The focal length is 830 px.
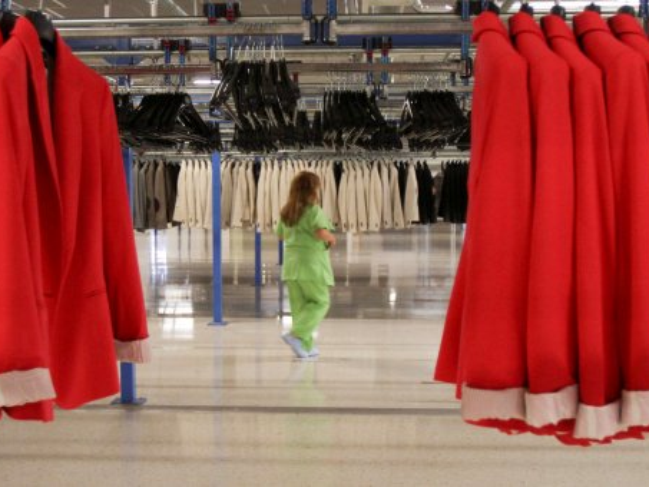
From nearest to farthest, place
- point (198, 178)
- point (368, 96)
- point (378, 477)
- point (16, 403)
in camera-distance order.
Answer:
point (16, 403), point (378, 477), point (368, 96), point (198, 178)

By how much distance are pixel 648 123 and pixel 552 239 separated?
35cm

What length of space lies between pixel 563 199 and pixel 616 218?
0.14 metres

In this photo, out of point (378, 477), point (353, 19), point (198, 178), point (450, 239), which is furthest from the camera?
point (450, 239)

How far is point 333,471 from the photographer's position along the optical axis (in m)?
4.27

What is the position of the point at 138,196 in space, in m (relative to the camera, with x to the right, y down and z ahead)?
(-2.14, -0.53, 9.46)

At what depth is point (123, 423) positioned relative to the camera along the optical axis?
16.5ft

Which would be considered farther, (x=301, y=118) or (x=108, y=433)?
(x=301, y=118)

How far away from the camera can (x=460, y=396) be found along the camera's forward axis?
1936mm

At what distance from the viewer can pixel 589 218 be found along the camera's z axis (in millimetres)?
1819

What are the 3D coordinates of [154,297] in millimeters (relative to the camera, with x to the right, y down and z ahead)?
(-2267, 714, 10959)

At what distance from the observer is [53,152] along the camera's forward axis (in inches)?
80.7

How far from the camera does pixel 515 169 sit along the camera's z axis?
1832 mm

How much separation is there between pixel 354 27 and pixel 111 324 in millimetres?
1707

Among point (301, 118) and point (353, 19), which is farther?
point (301, 118)

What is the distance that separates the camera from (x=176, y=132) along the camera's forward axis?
5485 millimetres

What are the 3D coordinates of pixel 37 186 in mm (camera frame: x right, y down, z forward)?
(-724, -143, 2071)

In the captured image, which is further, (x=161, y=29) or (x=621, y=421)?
(x=161, y=29)

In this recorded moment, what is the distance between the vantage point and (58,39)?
2.15 m

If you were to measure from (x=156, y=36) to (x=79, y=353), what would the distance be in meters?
1.77

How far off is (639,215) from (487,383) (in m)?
0.49

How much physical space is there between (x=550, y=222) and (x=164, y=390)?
4.53 m

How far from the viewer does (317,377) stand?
6.44m
